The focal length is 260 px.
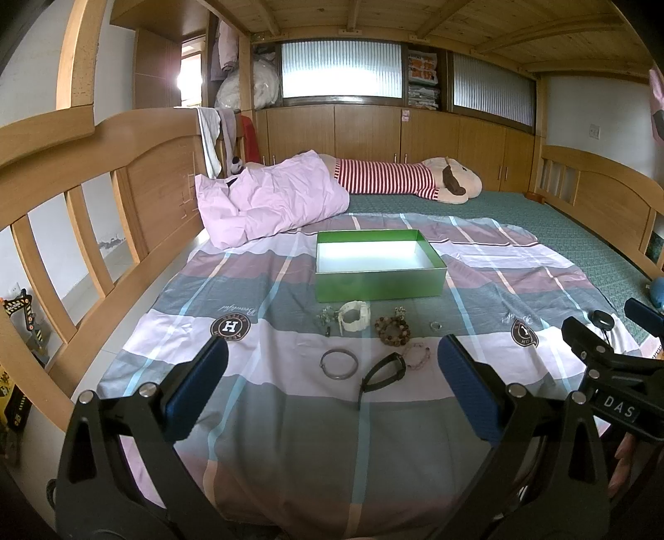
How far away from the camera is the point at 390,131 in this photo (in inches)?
50.79

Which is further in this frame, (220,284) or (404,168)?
(404,168)

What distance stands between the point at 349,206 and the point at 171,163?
722mm

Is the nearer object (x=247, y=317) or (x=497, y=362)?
(x=497, y=362)

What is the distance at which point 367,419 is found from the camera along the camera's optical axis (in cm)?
29.7

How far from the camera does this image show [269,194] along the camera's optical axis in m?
0.808

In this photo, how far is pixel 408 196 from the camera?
1.209 m

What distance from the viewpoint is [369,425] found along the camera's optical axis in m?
0.289

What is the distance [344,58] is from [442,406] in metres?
1.614

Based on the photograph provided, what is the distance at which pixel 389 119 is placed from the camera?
1.256 meters

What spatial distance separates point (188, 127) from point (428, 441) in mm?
958

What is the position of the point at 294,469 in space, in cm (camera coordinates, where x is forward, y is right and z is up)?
(23.2, -4.5, -24.9)

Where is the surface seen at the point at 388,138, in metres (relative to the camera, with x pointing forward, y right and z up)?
(1.314, 0.321, 0.713)

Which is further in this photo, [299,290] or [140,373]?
[299,290]

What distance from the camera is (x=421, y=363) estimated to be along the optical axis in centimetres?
37.7

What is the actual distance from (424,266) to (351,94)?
1.175 metres
